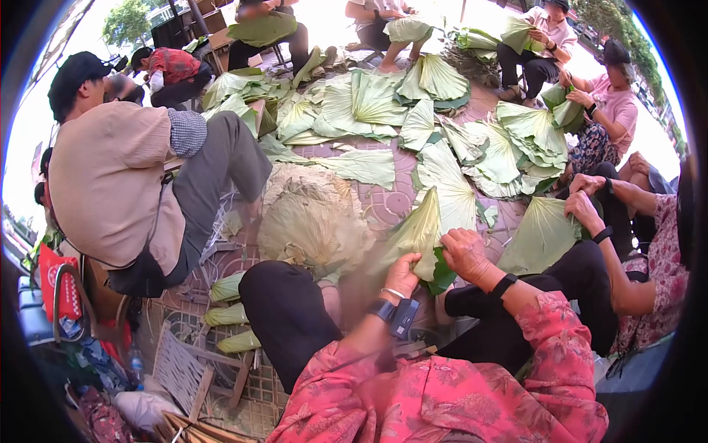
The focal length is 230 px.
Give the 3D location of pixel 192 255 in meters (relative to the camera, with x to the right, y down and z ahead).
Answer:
(-0.420, 0.116, 0.499)

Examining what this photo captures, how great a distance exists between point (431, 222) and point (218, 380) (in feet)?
2.933

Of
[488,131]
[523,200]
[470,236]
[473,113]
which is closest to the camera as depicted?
[470,236]

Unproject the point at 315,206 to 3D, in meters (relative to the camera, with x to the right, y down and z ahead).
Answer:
(-0.114, -0.023, 0.779)

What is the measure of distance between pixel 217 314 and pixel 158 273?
30.4 cm

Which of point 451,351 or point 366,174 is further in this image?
point 366,174

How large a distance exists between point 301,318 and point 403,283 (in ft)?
0.655

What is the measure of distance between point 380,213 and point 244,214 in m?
0.575

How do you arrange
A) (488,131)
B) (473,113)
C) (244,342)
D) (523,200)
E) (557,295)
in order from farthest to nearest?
(473,113), (488,131), (523,200), (244,342), (557,295)

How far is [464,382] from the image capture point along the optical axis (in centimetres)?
22.1

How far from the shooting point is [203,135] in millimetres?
470

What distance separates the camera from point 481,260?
14.45 inches

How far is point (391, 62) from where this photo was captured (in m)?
1.196

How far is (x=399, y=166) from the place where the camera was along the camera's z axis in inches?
36.43

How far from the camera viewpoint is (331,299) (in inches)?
24.44

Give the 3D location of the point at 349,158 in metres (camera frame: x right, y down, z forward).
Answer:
(0.004, -0.236, 0.972)

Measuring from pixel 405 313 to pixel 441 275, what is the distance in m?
0.305

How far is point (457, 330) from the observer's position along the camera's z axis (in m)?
0.610

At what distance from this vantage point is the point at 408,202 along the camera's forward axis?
0.848m

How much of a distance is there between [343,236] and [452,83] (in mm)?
1071

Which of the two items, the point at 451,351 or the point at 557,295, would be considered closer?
the point at 557,295

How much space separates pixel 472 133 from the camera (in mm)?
943

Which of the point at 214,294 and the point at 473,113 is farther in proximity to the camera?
the point at 473,113
